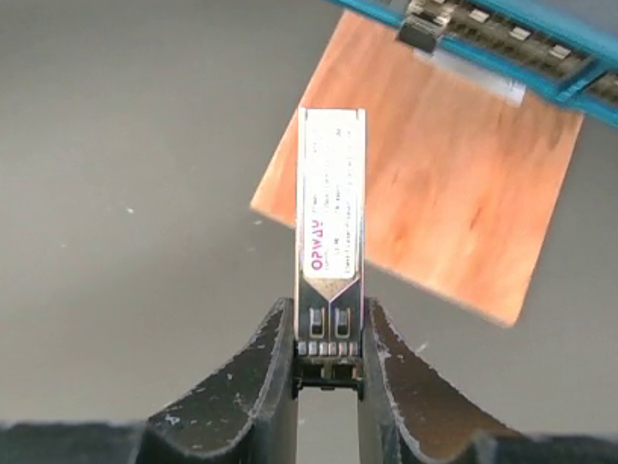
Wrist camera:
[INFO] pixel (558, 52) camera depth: 18.1 cm
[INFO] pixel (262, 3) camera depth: 48.2 cm
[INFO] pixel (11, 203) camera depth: 43.3 cm
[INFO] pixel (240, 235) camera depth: 44.7 cm
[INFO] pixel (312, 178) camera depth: 12.0 cm
